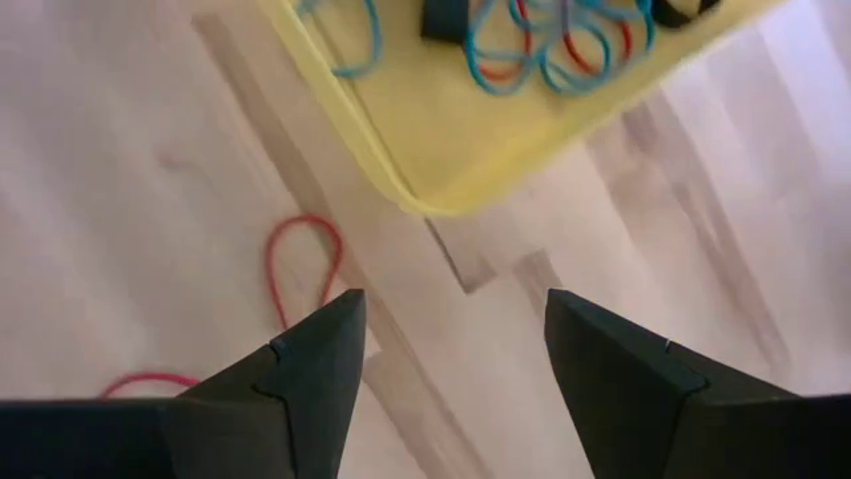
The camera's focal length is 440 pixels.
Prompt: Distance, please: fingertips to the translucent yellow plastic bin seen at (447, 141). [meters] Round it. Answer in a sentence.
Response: Distance from the claw tips to the translucent yellow plastic bin seen at (447, 141) is estimated at 0.10 m.

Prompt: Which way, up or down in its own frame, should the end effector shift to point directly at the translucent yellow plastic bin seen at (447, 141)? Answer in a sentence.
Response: In gripper coordinates, the vertical direction toward the translucent yellow plastic bin seen at (447, 141) is up.

